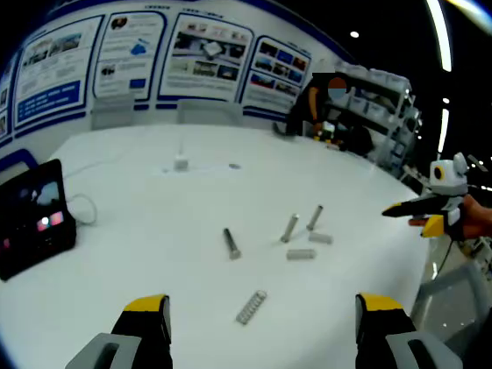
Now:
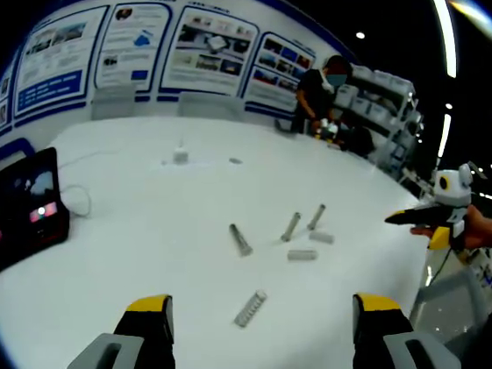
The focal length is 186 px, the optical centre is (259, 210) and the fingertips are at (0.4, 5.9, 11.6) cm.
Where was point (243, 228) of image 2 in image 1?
[235, 232]
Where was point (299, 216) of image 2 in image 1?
[296, 218]
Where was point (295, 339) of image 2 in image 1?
[295, 336]
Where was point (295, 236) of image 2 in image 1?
[294, 237]
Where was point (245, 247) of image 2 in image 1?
[234, 251]
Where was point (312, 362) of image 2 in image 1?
[315, 362]
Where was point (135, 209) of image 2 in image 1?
[138, 216]
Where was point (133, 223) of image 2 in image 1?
[136, 230]
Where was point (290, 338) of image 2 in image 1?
[290, 336]
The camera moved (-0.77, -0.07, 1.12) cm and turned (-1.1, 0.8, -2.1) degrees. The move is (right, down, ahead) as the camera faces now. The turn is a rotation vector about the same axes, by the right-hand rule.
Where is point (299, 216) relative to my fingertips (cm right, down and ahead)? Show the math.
In image 1: (296, 218)
Lens distortion: small
With the camera's turn undone = (296, 218) rotated by (1.1, -0.8, 2.1) degrees = (293, 216)
Shift in x = 293 − 299 = -6 px, too small to triangulate
Depth by eye ≈ 29.3 cm
Right of the camera = (x − centre x) × depth ÷ focal length = (299 − 259) × 29.3 ÷ 186 = 6.3 cm
Down from the camera = (y − centre y) × depth ÷ focal length = (216 − 210) × 29.3 ÷ 186 = 0.9 cm
From the fingertips = (right, down, depth) − fingertips = (6.3, 0.9, 29.3) − (0.4, 5.9, 11.6) = (5.9, -5.0, 17.7) cm
Between the fingers? no
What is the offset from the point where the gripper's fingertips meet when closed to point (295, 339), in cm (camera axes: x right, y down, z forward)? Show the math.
In image 1: (295, 336)
Lens distortion: too large to triangulate
Depth by eye ≈ 18.0 cm
Right of the camera ≈ 4.2 cm
Down from the camera ≈ 15.4 cm
From the fingertips = (right, down, depth) − fingertips = (4.2, 15.4, 18.0) − (0.4, 5.9, 11.6) = (3.8, 9.5, 6.4) cm
Between the fingers? no
